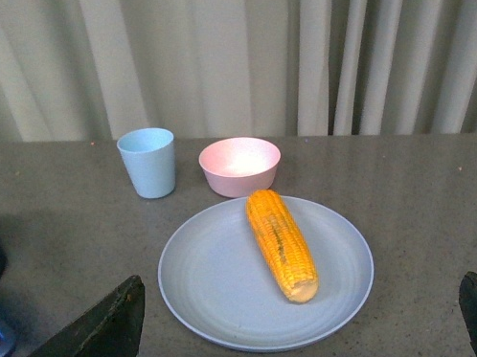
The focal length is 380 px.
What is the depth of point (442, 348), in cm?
33.9
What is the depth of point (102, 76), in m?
0.643
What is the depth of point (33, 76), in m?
0.640
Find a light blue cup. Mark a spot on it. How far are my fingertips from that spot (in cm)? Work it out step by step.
Where the fingertips would meet: pixel (299, 284), depth ≈ 10.0 cm
Light blue cup: pixel (148, 169), depth ≈ 51.1 cm
Ahead = object depth - fingertip depth = 51.1 - 10.0 = 41.1 cm
Right of the fingertips ≈ -16.9 cm
Down from the fingertips ≈ -6.1 cm
Total distance = √(ahead² + right² + down²) = √(41.1² + (-16.9)² + (-6.1)²) = 44.9 cm
